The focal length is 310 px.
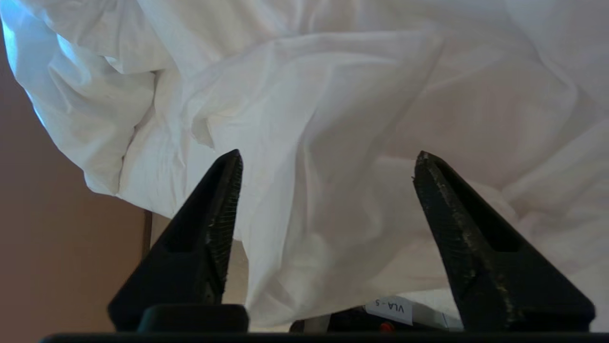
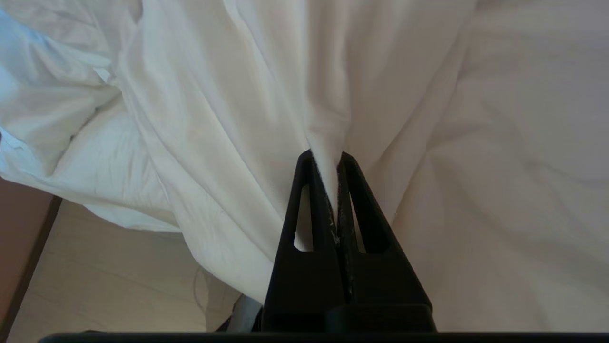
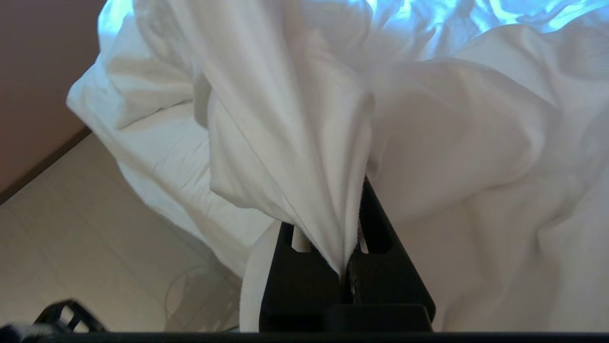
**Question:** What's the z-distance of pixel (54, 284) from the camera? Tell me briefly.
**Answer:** 48.7 in, roughly.

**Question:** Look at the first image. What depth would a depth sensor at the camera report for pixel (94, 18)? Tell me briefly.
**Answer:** Close to 17.8 in.

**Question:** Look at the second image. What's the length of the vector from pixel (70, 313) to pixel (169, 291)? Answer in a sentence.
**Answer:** It comes to 25.3 in.

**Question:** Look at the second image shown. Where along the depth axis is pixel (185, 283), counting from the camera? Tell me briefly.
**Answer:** About 46.8 in.

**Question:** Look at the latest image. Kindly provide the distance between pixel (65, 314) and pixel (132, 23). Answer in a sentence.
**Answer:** I get 22.8 in.

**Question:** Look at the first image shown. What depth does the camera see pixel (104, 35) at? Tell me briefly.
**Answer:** Close to 18.1 in.

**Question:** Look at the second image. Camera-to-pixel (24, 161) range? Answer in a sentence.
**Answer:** I'd say 31.7 in.

